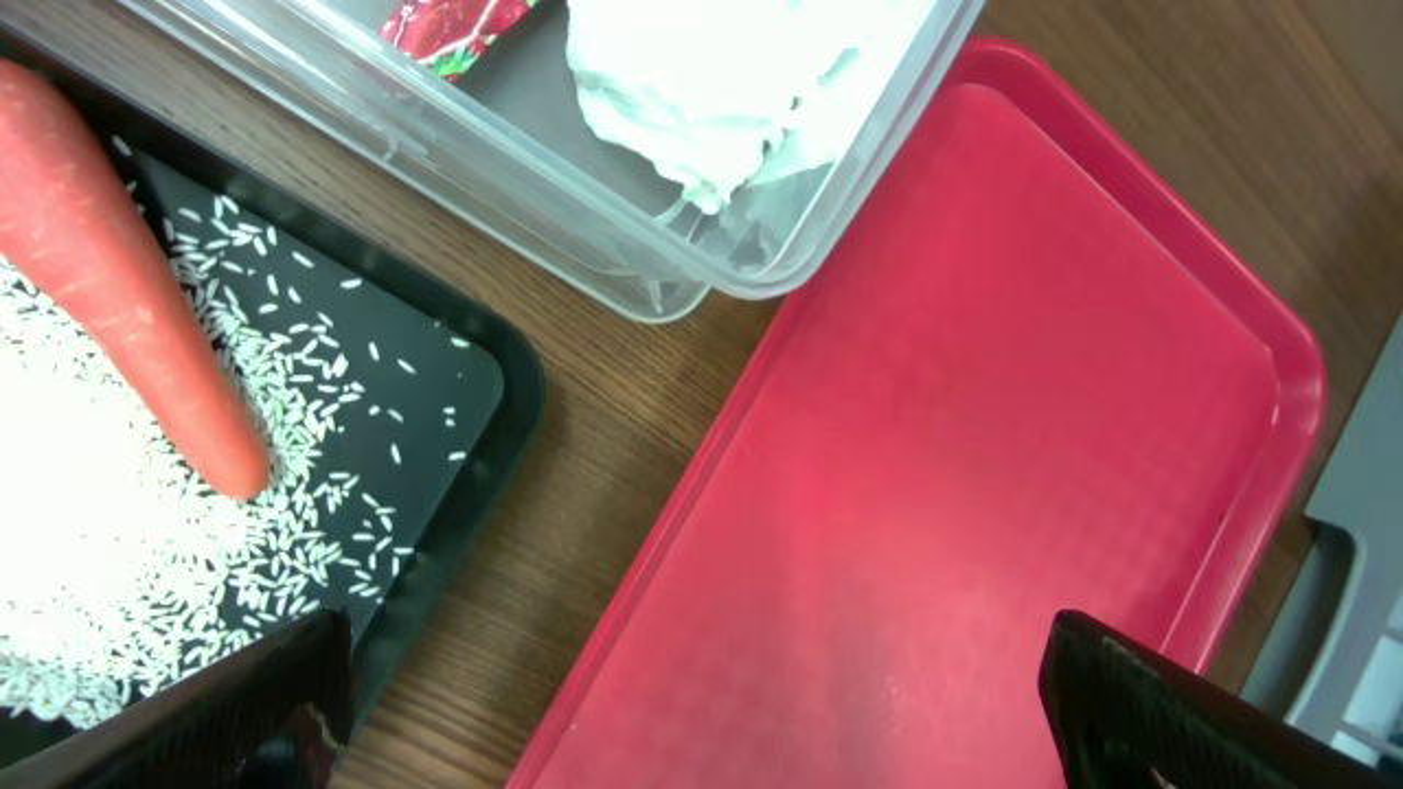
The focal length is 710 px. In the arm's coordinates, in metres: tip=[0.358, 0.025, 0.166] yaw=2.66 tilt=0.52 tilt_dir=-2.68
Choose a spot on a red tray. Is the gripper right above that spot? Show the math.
Red tray: pixel (1011, 439)
Going straight down, the gripper lands at: (546, 466)
Error right in the image ~ 0.211 m
Error up in the image ~ 0.005 m
Image right, in the arm's axes = (cos(yaw), sin(yaw)) = (cos(2.66), sin(2.66)) = (-0.886, 0.463)
Image up, in the arm's axes = (-sin(yaw), cos(yaw)) = (-0.463, -0.886)
Move = error right * image right + error up * image up = 0.211 * (-0.886, 0.463) + 0.005 * (-0.463, -0.886) = (-0.189, 0.093) m
Goal = tip + move = (0.358, 0.025) + (-0.189, 0.093) = (0.169, 0.118) m
Length of the move = sqrt((-0.189)**2 + 0.093**2) = 0.211 m
Lined up (within 0.02 m)? 0.211 >= 0.02, so no
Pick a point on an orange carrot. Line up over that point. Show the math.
Orange carrot: pixel (80, 244)
Going straight down, the gripper lands at: (546, 466)
Error right in the image ~ -0.126 m
Error up in the image ~ 0.069 m
Image right, in the arm's axes = (cos(yaw), sin(yaw)) = (cos(2.66), sin(2.66)) = (-0.886, 0.463)
Image up, in the arm's axes = (-sin(yaw), cos(yaw)) = (-0.463, -0.886)
Move = error right * image right + error up * image up = -0.126 * (-0.886, 0.463) + 0.069 * (-0.463, -0.886) = (0.080, -0.119) m
Goal = tip + move = (0.358, 0.025) + (0.080, -0.119) = (0.438, -0.094) m
Length of the move = sqrt(0.080**2 + (-0.119)**2) = 0.143 m
Lined up before the move (within 0.02 m)? 0.143 >= 0.02, so no
